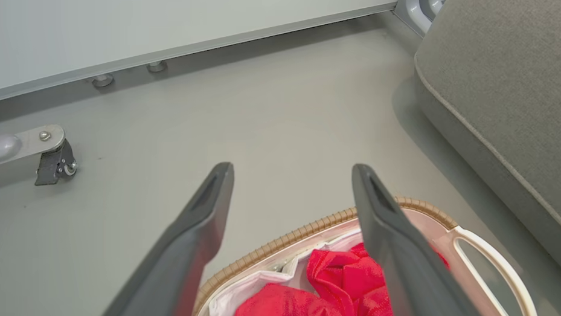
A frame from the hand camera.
Would you say the spot at pixel [98, 220] lies more than 30 inches from where the camera is? Answer yes or no.
No.
If I'm looking through this camera, how far away is the spot at pixel [520, 110], in inches?
13.7 inches.
From the camera's point of view, is the spot at pixel [387, 165] more than 9.3 inches away? Answer yes or no.
Yes.
Tell me which of the spot at pixel [144, 123] and the spot at pixel [125, 219] is more distant from the lens.
The spot at pixel [144, 123].
What is the Euclidean distance between the spot at pixel [144, 123] and the spot at pixel [125, 219], in inches?
7.1 inches.
